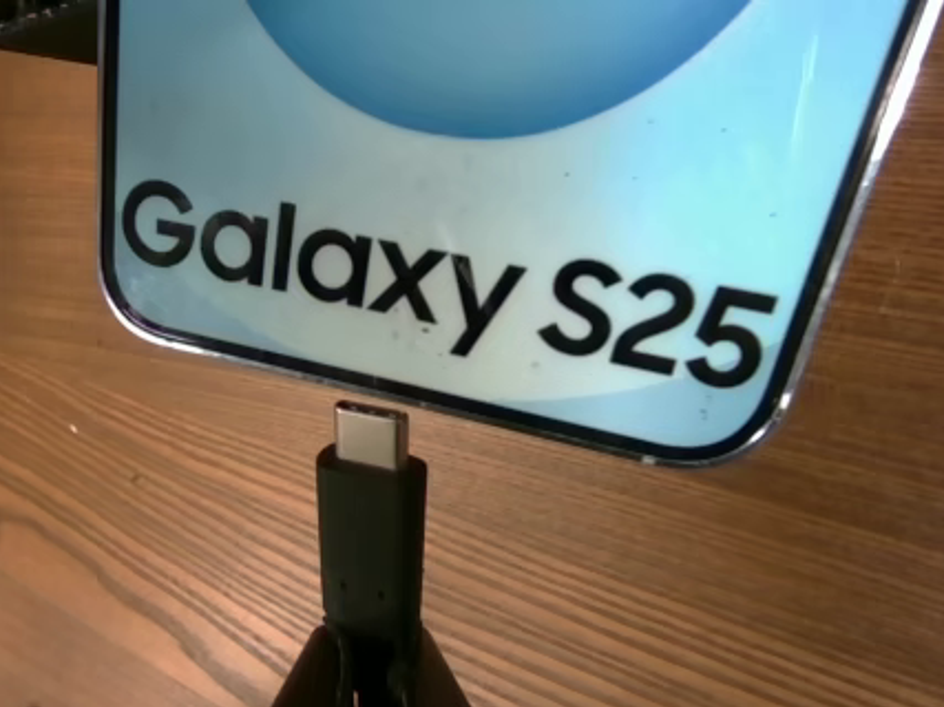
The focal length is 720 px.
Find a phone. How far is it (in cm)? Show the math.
Pixel: (491, 177)
Edge pixels: (100, 233), (852, 233)
Span in the image = 852 - 100 = 752 px
Actual span ≈ 7.0 cm
Distance from the camera = focal length · actual span / span in the image = 720 · 7.0 / 752 = 6.7 cm
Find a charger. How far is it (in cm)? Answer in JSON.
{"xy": [374, 531], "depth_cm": 8.5}
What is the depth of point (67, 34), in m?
0.090
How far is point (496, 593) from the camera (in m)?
0.314
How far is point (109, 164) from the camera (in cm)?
7.5
